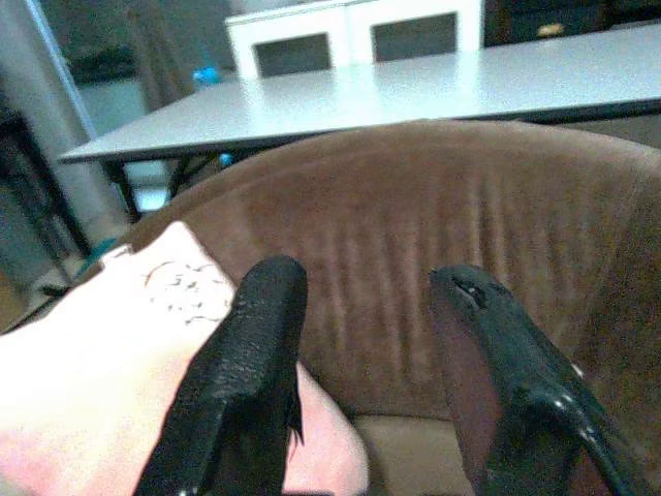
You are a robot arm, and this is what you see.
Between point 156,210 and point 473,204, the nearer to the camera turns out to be point 473,204.
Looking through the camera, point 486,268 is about 50 centimeters away.
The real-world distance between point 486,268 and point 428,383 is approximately 17 centimeters.
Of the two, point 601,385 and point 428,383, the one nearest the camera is point 601,385.
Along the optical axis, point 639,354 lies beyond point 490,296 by 34 centimeters.
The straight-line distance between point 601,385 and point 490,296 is 47 centimeters.
